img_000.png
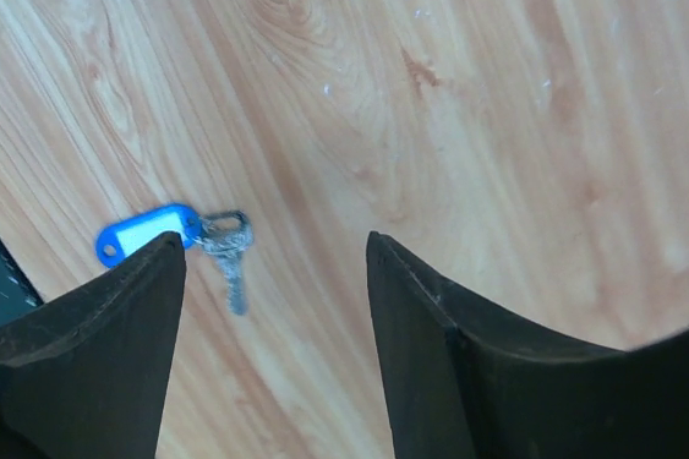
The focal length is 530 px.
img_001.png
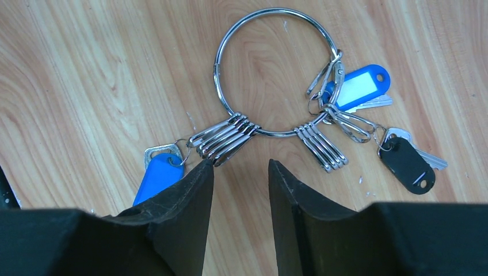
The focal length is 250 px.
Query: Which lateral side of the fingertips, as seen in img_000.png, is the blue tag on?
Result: left
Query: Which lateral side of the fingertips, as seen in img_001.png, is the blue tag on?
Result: right
